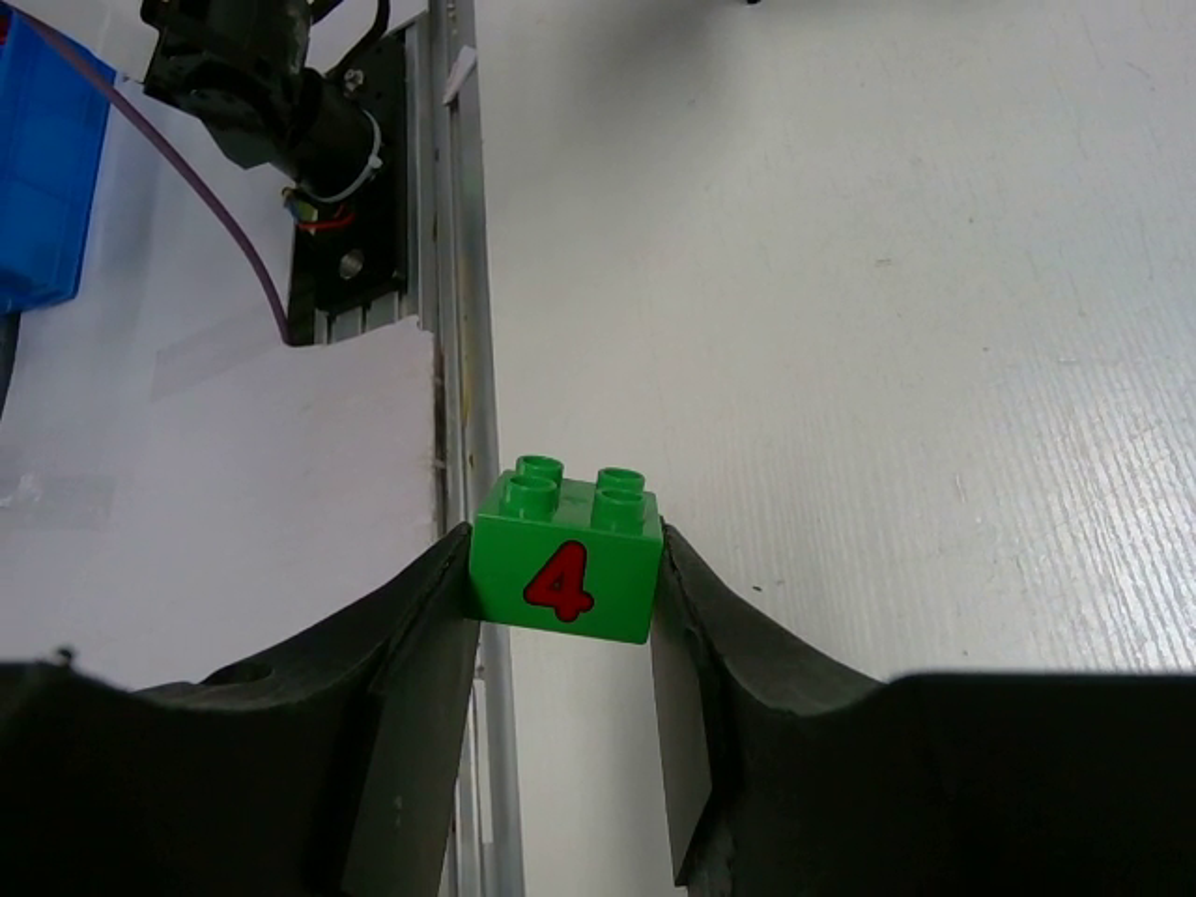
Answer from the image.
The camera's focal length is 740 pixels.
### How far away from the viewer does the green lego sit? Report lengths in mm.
122

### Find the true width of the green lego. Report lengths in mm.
32

